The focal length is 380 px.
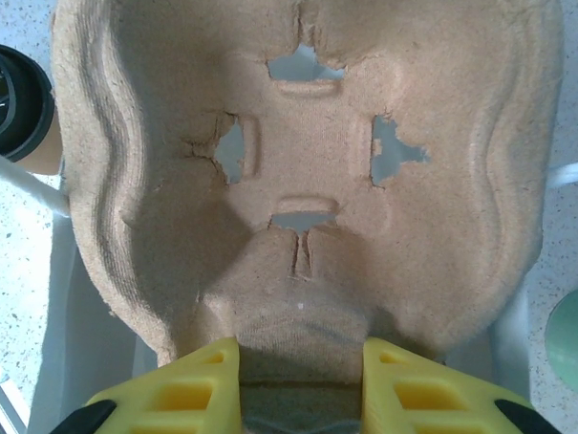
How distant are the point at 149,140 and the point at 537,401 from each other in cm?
41.9

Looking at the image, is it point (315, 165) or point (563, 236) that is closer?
point (315, 165)

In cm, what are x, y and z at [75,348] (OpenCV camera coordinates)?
(-8.8, 5.4, 15.4)

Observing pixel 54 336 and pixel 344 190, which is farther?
pixel 54 336

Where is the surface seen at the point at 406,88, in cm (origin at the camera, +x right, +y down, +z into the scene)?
(2.9, -3.2, 9.3)

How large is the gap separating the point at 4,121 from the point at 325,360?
0.28m

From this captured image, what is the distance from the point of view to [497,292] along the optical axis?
0.08 meters

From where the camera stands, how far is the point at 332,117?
0.10 m

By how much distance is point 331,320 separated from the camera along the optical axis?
83 millimetres

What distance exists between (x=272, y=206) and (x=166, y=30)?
0.05m

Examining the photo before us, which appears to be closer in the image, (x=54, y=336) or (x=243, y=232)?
(x=243, y=232)

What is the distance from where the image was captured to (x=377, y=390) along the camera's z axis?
0.07 m

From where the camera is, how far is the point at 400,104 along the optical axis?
0.10 meters

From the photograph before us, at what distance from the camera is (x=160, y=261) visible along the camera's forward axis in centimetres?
8.8

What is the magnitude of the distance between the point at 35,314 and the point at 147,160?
339mm

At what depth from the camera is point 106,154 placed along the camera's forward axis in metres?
0.08

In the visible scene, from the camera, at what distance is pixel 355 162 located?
4.04 inches
